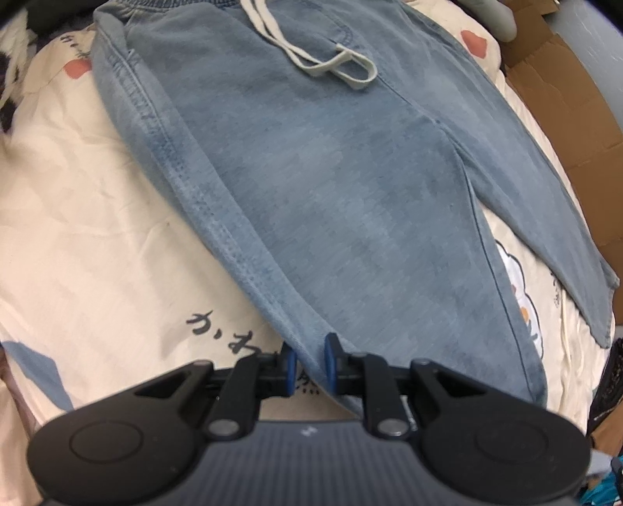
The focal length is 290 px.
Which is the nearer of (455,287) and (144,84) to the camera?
(144,84)

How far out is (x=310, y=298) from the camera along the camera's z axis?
0.19 meters

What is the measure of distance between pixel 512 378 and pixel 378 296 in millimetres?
196

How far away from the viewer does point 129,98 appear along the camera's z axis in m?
0.13

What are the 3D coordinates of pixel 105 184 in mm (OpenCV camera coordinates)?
(-142, -63, 162)

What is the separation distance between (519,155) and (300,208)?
0.37 metres

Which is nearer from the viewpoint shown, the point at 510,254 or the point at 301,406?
the point at 301,406

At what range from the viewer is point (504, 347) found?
238mm

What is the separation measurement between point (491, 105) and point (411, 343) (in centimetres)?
38.9

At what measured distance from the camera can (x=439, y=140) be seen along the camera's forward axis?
22.6cm

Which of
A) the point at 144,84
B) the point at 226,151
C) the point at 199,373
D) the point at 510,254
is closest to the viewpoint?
the point at 199,373

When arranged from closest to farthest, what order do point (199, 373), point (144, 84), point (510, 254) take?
point (199, 373), point (144, 84), point (510, 254)

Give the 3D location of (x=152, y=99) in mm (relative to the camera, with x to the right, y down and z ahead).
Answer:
(-94, -107, 136)

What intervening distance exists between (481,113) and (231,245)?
392 mm

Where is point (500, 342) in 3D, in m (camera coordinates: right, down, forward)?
(0.196, 0.070, 0.238)

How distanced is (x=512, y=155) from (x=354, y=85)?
0.877ft

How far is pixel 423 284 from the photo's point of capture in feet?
0.72

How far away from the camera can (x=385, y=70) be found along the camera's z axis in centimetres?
24.2

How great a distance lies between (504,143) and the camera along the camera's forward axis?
0.31m

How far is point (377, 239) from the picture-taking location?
212 millimetres

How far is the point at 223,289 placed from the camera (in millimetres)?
181

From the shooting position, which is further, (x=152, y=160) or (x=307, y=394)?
(x=307, y=394)

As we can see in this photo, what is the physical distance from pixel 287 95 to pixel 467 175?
0.642ft
